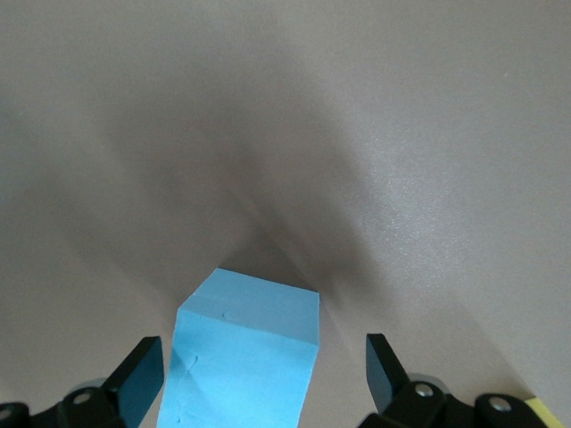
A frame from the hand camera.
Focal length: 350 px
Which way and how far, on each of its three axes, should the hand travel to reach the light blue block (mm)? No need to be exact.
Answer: 5 mm left, 18 mm up, 32 mm back
